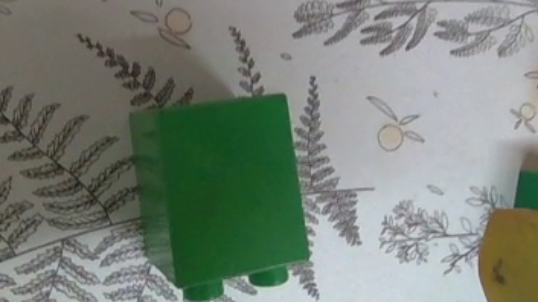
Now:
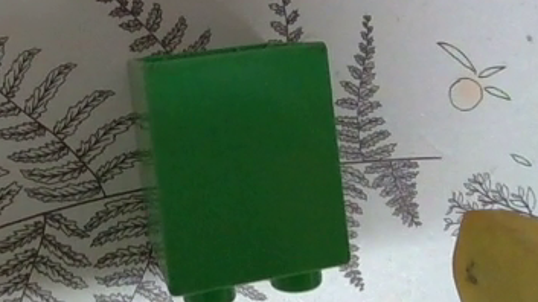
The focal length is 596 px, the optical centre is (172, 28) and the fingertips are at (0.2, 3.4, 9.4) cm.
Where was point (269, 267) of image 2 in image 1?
[249, 265]
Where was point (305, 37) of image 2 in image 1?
[268, 92]
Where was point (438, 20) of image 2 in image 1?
[366, 80]
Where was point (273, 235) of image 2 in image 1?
[252, 239]
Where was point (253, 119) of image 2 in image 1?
[235, 151]
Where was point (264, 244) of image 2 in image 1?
[245, 247]
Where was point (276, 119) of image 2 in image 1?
[252, 151]
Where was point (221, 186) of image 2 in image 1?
[212, 202]
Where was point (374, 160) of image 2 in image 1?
[322, 192]
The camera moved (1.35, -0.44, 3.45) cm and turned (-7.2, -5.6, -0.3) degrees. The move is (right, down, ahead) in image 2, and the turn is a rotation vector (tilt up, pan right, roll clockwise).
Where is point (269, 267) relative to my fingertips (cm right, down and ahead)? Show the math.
In image 1: (249, 265)
Lens distortion: small
Corrected for the turn = (249, 265) rotated by (7.2, 5.6, 0.3) degrees = (304, 186)
Shift in y = 186 − 267 = -81 px
Pixels from centre = 186 − 28 = 158 px
Depth = (focal length × move down − pixels from centre × move ahead) ÷ shift = (596 × (-0.44) − 158 × 3.45) ÷ (-81) = (-262.24 − 545.1) ÷ (-81) = -807.34 ÷ (-81) = 10.0 cm
Right of the camera = (x − centre x) × depth ÷ focal length = (269 − 172) × 10.0 ÷ 596 = 1.6 cm
Down from the camera = (y − centre y) × depth ÷ focal length = (267 − 28) × 10.0 ÷ 596 = 4.0 cm
From the fingertips = (right, down, depth) − fingertips = (1.6, 4.0, 10.0) − (0.2, 3.4, 9.4) = (1.4, 0.6, 0.6) cm
If I closed now, would that point be between the fingertips? yes
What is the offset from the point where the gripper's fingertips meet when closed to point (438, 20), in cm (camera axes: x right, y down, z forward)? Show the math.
In image 1: (366, 80)
Lens distortion: small
Corrected for the turn = (366, 80) rotated by (7.2, 5.6, 0.3) degrees = (432, 7)
Shift in y = 7 − 20 = -13 px
Pixels from centre = 7 − 28 = -21 px
Depth = (focal length × move down − pixels from centre × move ahead) ÷ shift = (596 × (-0.44) − (-21) × 3.45) ÷ (-13) = (-262.24 − (-72.45)) ÷ (-13) = -189.79 ÷ (-13) = 14.6 cm
Right of the camera = (x − centre x) × depth ÷ focal length = (438 − 172) × 14.6 ÷ 596 = 6.5 cm
Down from the camera = (y − centre y) × depth ÷ focal length = (20 − 28) × 14.6 ÷ 596 = -0.2 cm
From the fingertips = (right, down, depth) − fingertips = (6.5, -0.2, 14.6) − (0.2, 3.4, 9.4) = (6.3, -3.6, 5.2) cm
If I closed now, would that point be between the fingertips? no
